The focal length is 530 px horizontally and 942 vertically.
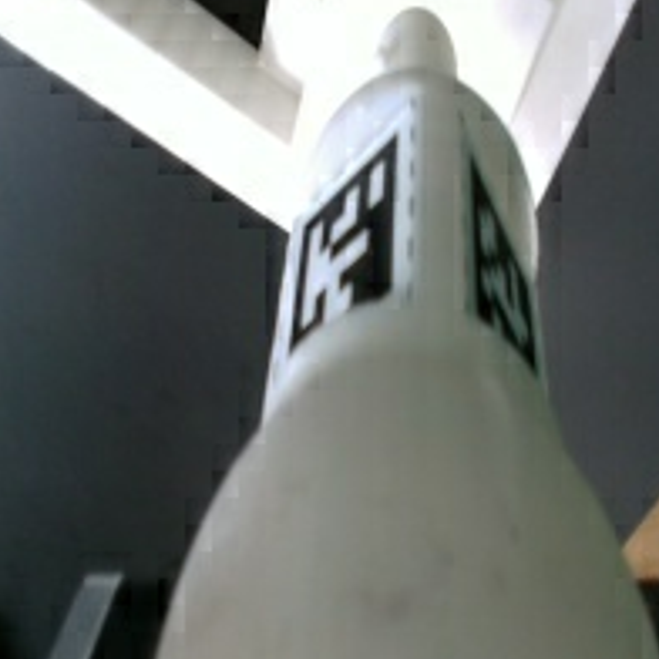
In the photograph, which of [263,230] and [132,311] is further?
[132,311]

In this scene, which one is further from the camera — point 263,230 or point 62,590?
point 62,590

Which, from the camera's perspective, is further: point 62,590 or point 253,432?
point 62,590

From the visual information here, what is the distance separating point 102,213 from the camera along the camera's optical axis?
0.824ft

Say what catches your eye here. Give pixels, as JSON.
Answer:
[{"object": "bulb", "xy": [391, 364]}]

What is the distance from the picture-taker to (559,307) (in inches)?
9.89

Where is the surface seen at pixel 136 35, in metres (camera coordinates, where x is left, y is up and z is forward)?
(0.066, 0.057, 0.185)

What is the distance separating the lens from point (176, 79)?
0.621 feet

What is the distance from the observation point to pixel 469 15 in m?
0.17

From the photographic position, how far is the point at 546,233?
0.774 feet

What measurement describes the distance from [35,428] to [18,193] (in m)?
0.09

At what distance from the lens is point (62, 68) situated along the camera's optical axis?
0.626 feet

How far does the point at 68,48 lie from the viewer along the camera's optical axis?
0.19 m

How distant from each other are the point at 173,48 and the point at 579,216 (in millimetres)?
173

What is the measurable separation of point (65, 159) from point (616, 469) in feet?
0.96

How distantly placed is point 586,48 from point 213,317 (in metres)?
0.18

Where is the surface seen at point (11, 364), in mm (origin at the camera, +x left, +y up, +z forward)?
(170, -11, 294)

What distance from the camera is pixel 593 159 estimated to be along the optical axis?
22.1cm
